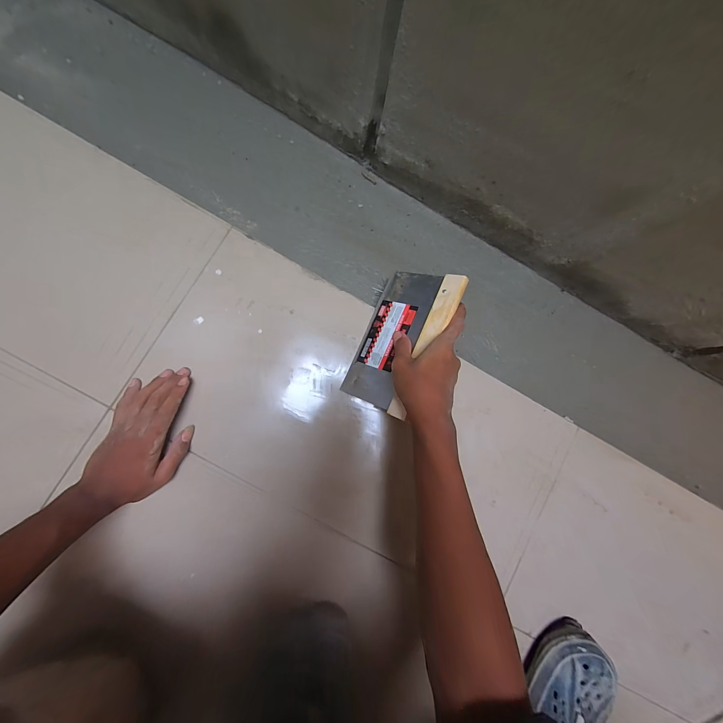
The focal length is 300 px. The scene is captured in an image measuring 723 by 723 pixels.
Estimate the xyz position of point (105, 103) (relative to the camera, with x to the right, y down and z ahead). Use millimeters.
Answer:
(-401, -404, 476)

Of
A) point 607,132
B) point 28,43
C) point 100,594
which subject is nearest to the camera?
point 607,132

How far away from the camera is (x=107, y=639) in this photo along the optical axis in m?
0.35

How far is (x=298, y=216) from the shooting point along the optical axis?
491 millimetres

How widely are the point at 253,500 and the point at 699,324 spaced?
0.70 meters

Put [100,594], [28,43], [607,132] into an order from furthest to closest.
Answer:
[28,43] → [100,594] → [607,132]

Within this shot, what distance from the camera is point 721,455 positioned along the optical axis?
0.61 meters

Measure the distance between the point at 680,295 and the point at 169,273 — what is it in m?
0.71

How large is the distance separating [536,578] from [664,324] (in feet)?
1.44

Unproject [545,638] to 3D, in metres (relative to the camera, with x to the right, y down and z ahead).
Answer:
(0.259, 0.390, 0.427)

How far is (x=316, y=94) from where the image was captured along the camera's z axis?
0.44 m

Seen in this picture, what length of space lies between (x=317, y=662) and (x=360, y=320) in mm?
439

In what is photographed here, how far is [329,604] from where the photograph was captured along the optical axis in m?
0.40

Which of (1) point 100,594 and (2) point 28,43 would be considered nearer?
(1) point 100,594

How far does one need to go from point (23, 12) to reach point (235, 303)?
0.58 meters

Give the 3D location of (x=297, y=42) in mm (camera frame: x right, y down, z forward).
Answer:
(-80, -398, 379)

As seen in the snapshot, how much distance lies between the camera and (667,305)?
44.9cm

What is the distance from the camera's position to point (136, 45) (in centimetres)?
48.7

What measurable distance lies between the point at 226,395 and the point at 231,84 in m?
0.50

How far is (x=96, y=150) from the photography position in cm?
43.3

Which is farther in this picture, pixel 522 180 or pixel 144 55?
pixel 144 55

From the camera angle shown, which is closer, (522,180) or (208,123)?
(522,180)

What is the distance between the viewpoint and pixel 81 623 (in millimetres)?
352
